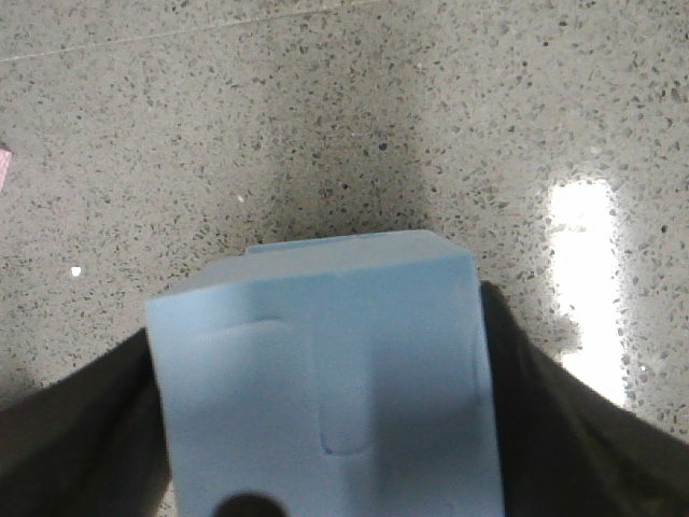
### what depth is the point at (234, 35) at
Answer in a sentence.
Seen from the camera, the point at (234, 35) lies at a depth of 241 mm.

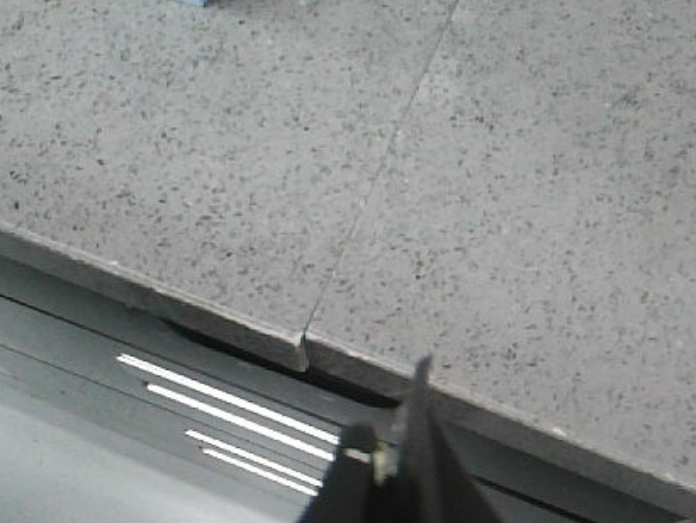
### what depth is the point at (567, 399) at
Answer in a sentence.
Seen from the camera, the point at (567, 399) lies at a depth of 293 mm.

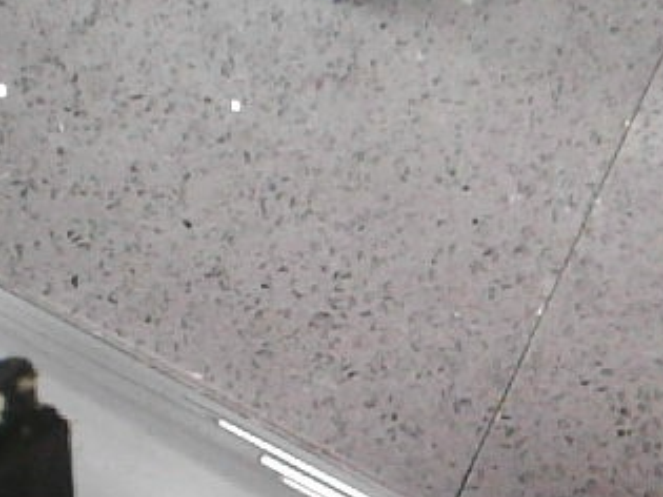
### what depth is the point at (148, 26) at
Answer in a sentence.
Seen from the camera, the point at (148, 26) lies at a depth of 325 mm.

